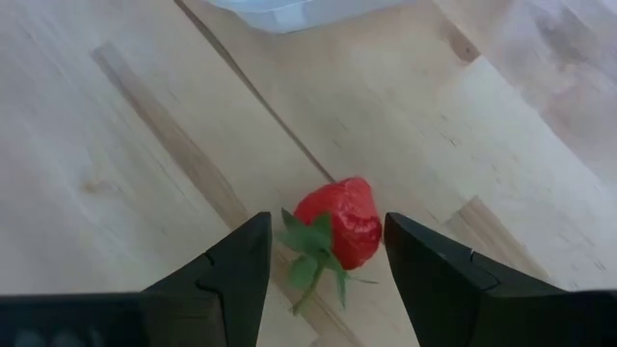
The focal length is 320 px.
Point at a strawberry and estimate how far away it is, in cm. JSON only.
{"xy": [333, 234], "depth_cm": 10.6}
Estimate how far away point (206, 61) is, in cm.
13.6
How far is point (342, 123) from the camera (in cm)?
13.4
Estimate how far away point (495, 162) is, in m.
0.133
